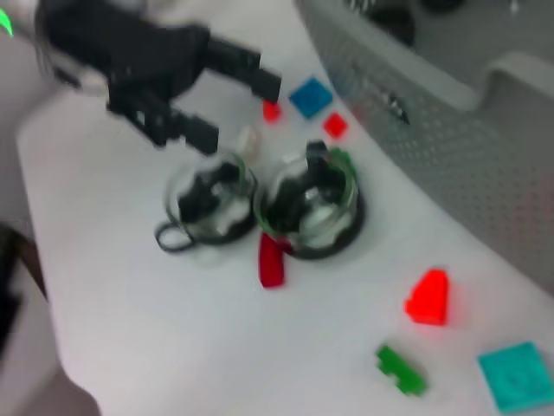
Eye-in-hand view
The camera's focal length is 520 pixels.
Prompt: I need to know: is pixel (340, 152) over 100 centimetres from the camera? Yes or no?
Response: no

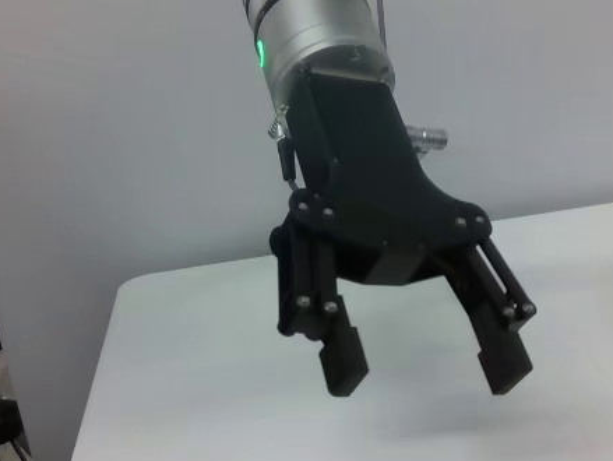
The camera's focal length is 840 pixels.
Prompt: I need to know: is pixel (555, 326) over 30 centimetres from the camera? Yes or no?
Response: yes

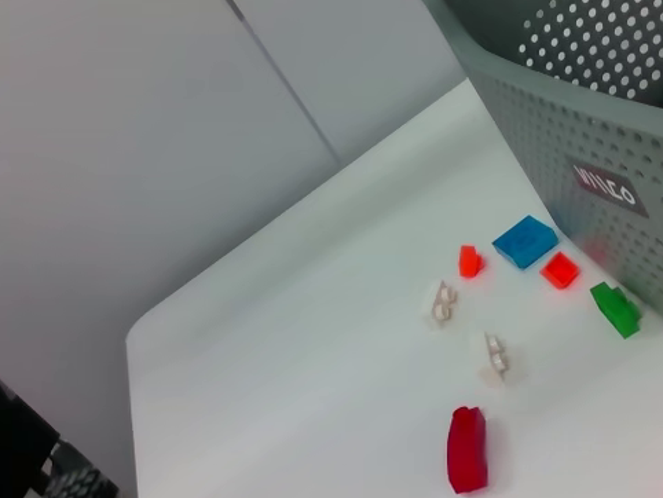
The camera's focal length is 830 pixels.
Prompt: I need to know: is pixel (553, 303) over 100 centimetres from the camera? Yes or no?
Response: no

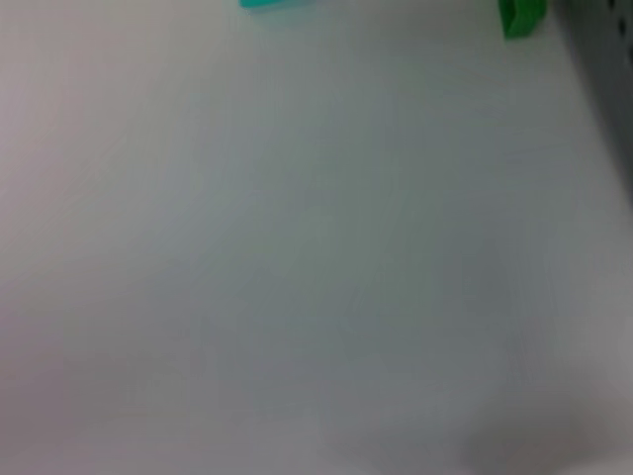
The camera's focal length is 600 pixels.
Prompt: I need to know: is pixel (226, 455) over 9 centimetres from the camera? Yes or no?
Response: yes

